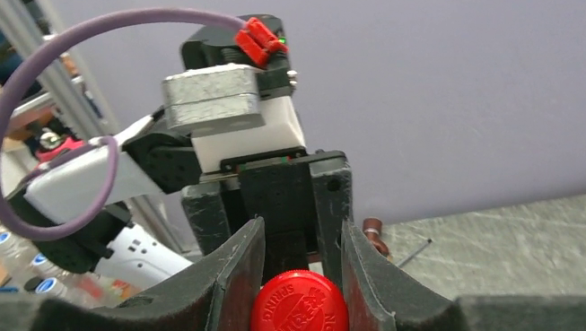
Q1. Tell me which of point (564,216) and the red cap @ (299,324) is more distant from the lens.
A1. point (564,216)

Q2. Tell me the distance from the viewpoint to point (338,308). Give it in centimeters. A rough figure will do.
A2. approximately 11 cm

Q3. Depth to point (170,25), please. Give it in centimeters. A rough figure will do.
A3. approximately 62 cm

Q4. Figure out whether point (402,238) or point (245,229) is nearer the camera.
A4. point (245,229)

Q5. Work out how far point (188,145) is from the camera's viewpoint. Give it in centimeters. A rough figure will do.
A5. approximately 31 cm

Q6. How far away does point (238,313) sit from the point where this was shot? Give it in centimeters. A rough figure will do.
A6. approximately 10 cm

